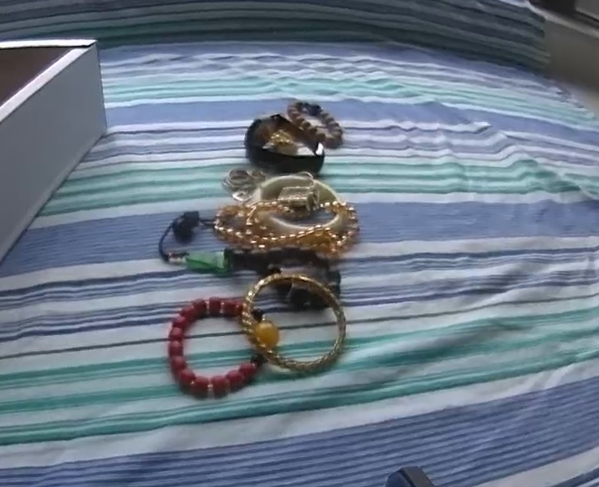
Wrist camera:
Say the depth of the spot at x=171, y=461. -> Somewhere near 0.237 meters.
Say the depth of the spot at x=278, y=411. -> Somewhere near 0.271 meters.
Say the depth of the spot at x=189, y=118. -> Somewhere near 0.515 meters.
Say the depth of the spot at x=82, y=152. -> Somewhere near 0.432 meters.
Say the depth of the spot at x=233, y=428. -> Somewhere near 0.258 meters.
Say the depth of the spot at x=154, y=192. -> Somewhere near 0.407 meters.
